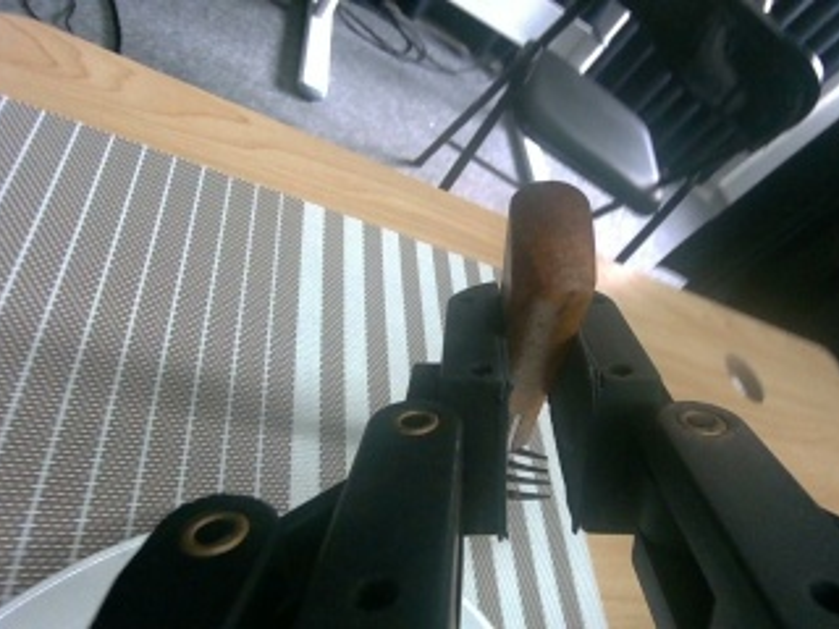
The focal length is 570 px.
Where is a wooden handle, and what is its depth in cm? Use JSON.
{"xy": [551, 242], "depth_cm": 8.2}
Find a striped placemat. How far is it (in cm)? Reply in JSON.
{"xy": [176, 323], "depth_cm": 22.1}
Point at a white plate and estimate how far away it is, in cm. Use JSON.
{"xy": [61, 604], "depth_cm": 14.5}
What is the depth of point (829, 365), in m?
0.639
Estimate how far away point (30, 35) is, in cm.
25.7
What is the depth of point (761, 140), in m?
0.977
